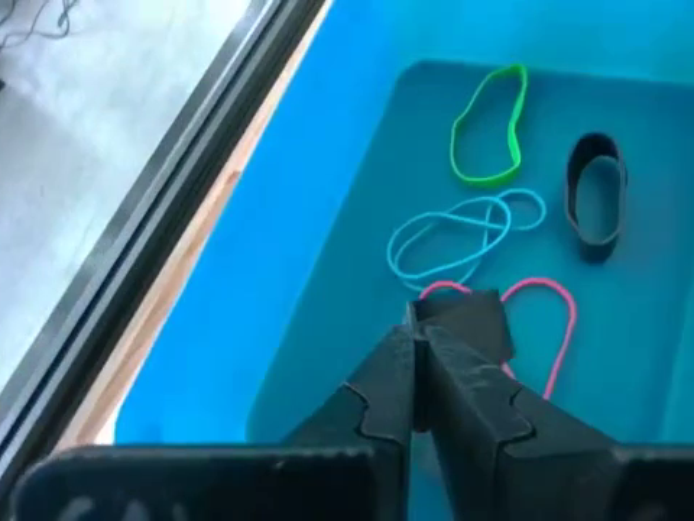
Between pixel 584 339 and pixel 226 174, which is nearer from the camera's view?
pixel 584 339

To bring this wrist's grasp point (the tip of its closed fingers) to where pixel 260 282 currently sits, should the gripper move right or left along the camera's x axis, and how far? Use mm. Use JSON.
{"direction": "left", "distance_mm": 55}

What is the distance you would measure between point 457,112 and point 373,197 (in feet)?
0.214

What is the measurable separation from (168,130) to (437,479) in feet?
5.714

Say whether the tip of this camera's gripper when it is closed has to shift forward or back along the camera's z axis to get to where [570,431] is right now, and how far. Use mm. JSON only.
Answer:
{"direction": "back", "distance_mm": 50}

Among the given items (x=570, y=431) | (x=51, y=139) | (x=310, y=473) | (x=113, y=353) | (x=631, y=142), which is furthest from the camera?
(x=51, y=139)

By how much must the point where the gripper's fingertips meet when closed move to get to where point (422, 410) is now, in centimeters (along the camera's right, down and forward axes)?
(-0.2, 1.0, -1.5)

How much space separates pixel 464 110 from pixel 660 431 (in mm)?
171

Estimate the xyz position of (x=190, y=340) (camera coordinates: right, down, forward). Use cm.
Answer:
(-6.1, 3.1, 18.7)

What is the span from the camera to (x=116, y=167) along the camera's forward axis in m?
1.716

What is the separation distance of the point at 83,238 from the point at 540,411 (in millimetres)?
1825

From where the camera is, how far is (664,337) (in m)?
0.175

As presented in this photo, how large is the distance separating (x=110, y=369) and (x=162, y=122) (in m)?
1.648

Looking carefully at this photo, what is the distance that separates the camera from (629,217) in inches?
7.75

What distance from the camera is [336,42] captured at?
224 millimetres

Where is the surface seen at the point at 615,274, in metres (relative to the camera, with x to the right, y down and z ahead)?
(0.113, 0.006, 0.190)

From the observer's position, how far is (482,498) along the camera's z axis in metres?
0.064

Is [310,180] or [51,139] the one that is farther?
[51,139]

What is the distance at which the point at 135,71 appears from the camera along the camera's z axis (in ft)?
6.224

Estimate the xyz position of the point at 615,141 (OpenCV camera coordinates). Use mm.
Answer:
(114, -51, 192)

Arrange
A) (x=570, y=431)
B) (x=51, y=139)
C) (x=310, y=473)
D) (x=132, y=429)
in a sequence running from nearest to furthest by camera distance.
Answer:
(x=310, y=473), (x=570, y=431), (x=132, y=429), (x=51, y=139)

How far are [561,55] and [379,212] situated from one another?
12.1cm

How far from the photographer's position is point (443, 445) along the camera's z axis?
8.3 cm

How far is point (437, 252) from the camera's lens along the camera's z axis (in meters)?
0.221

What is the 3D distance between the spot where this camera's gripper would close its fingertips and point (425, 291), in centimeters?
10.6

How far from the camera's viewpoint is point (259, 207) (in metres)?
0.202

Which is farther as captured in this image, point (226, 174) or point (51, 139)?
point (51, 139)
